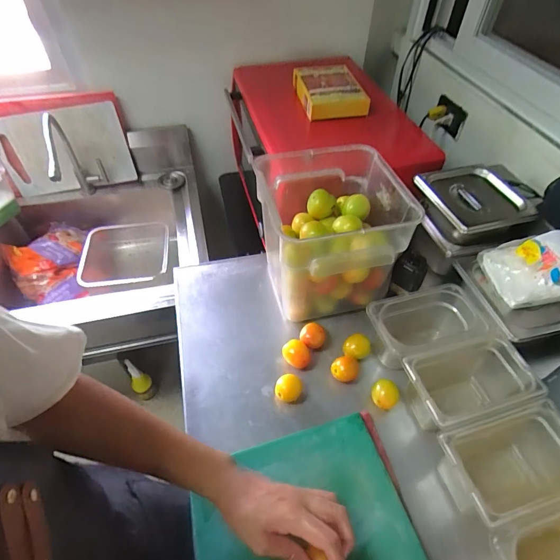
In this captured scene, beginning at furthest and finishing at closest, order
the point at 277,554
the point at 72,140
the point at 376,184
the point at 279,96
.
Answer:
the point at 72,140, the point at 279,96, the point at 376,184, the point at 277,554

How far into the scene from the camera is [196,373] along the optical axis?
0.609 meters

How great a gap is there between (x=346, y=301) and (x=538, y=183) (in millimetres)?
491

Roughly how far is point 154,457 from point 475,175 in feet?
2.406

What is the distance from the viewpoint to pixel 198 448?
1.415 ft

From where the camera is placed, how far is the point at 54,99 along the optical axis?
3.353 feet

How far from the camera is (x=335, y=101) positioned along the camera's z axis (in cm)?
83.4

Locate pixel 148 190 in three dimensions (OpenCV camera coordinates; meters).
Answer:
(-0.420, -0.285, 1.162)

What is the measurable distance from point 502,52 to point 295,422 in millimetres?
948

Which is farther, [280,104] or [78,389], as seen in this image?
[280,104]

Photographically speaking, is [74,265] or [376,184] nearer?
[376,184]

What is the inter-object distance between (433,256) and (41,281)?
1.064 metres

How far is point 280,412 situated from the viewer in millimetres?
566

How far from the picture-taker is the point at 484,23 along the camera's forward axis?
33.59 inches

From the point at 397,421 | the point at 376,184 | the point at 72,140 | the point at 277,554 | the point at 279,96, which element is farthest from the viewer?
the point at 72,140

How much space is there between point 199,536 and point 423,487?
0.323 m

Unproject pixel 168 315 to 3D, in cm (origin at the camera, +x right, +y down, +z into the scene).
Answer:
(-27.1, 8.6, 88.5)

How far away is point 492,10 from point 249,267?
0.810 metres

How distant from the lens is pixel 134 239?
1.100 meters

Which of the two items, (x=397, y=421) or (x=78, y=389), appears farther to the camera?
(x=397, y=421)

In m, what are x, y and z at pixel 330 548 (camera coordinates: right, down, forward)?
(0.053, 0.280, 0.380)

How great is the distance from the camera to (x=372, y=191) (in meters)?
0.643

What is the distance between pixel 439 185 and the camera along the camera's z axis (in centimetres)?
71.1
